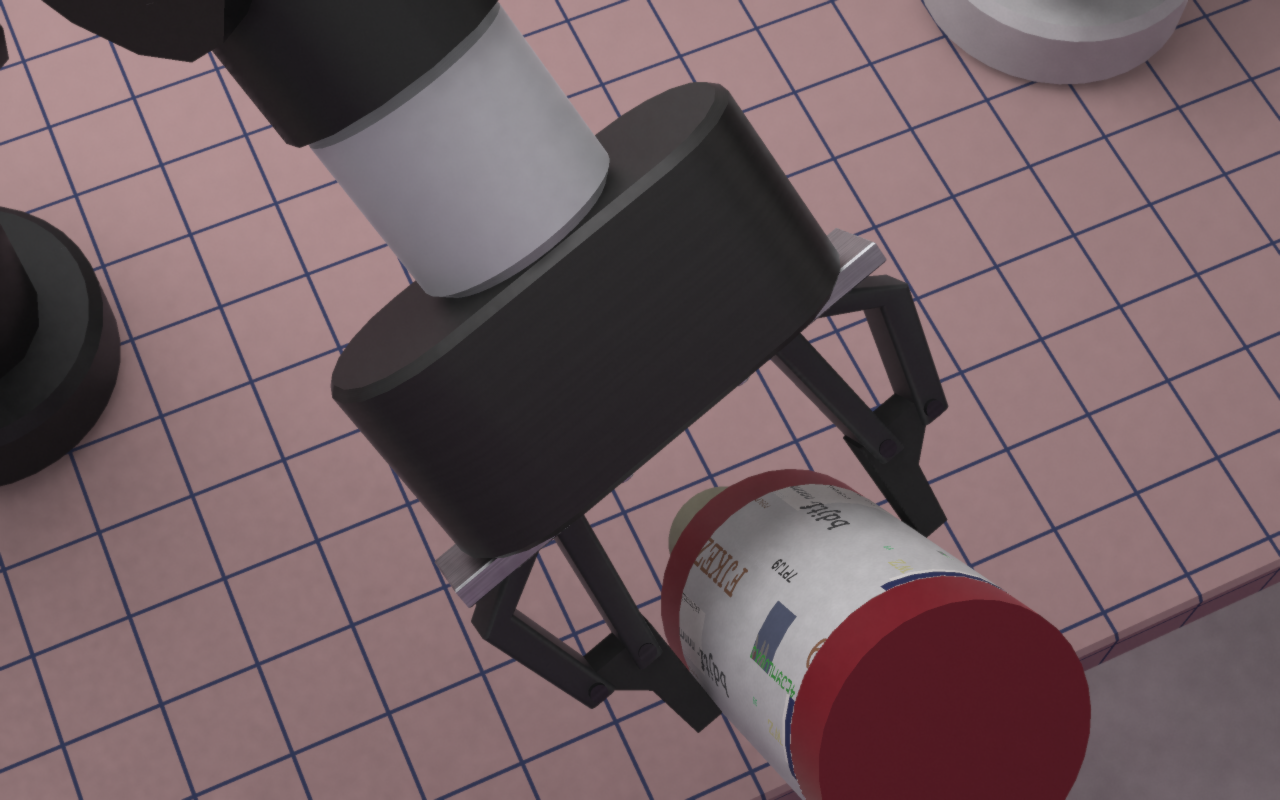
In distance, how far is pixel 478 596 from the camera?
1.421 ft

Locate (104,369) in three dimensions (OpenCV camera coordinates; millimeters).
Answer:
(-185, -11, 661)

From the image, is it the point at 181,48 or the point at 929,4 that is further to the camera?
the point at 929,4

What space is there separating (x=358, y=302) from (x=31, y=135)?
146 mm

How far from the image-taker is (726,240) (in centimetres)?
41.5

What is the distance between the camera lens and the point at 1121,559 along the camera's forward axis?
2.159ft

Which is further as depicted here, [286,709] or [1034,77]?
[1034,77]

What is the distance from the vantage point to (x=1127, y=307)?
70.2 centimetres

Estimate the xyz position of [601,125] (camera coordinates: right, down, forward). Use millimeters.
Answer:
(-15, -105, 732)

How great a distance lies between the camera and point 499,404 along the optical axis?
40.7cm

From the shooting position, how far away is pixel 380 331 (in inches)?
16.98

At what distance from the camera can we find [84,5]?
1.278ft

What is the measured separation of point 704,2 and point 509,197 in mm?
384

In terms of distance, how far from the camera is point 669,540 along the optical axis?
0.537 m

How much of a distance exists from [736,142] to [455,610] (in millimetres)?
274

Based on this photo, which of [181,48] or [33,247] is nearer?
[181,48]

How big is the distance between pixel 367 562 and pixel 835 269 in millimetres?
270
